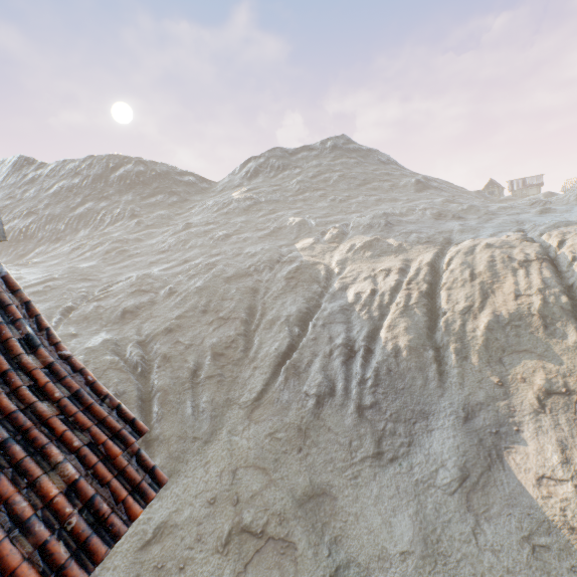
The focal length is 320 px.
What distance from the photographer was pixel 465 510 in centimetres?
1536

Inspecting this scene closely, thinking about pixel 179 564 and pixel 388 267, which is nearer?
pixel 179 564

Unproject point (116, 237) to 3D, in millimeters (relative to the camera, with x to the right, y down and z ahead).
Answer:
(-36229, -10687, 65948)

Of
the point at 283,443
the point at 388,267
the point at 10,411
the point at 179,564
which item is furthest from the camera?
the point at 388,267

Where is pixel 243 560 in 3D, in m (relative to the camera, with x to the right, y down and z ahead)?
(-2.02, 12.10, 14.55)

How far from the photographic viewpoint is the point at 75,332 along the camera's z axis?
101ft

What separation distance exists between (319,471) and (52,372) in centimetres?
1821

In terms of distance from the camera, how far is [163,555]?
15172 mm

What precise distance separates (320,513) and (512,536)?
8230mm

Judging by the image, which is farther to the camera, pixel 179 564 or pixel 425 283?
pixel 425 283

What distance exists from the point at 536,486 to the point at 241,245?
4412 cm

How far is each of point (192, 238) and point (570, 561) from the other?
5659cm

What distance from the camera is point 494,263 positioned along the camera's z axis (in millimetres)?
30312

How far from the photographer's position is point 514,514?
48.7ft

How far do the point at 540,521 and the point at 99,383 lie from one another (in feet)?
62.9

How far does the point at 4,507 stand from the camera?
7.45 feet

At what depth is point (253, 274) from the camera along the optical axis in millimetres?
40929

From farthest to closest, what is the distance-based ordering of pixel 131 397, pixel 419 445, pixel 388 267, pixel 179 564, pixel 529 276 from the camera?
1. pixel 388 267
2. pixel 529 276
3. pixel 131 397
4. pixel 419 445
5. pixel 179 564

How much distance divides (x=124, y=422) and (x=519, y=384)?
77.4 ft

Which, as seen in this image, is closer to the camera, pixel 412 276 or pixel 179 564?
pixel 179 564

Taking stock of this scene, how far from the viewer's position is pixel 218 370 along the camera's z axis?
25672 mm

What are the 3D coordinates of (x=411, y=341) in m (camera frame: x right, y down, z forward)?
(9.31, 3.98, 24.90)

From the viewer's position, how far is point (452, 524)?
15005mm
